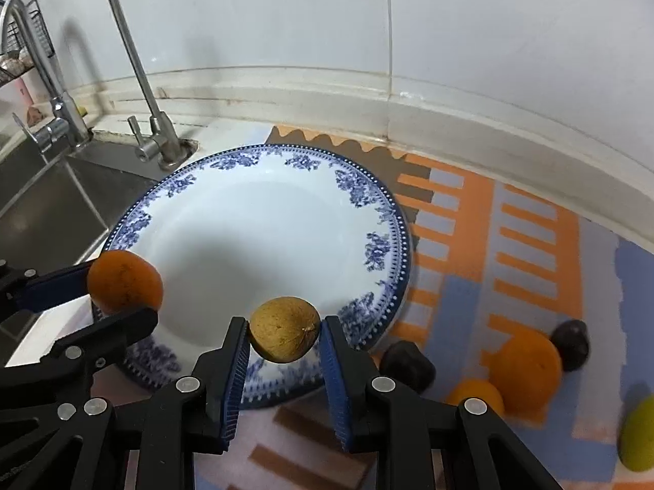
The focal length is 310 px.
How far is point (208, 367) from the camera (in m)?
0.085
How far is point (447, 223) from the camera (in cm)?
20.0
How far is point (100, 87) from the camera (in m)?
0.458
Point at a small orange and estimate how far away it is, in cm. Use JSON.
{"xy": [122, 280], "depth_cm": 14.0}
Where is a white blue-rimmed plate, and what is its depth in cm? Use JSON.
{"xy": [244, 227], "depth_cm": 22.2}
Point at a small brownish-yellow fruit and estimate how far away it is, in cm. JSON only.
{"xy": [283, 326], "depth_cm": 10.8}
